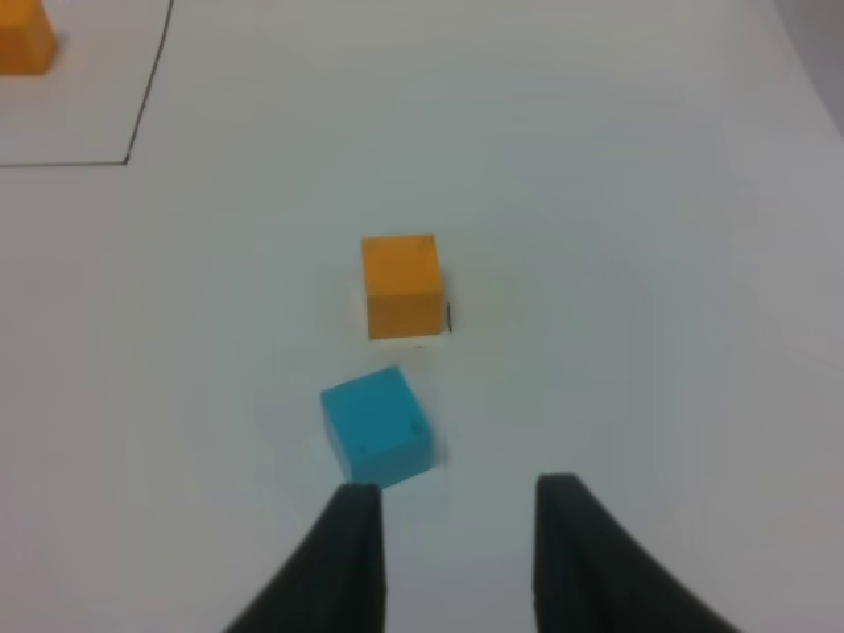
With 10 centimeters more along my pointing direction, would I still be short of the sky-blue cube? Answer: yep
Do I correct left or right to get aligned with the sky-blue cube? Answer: left
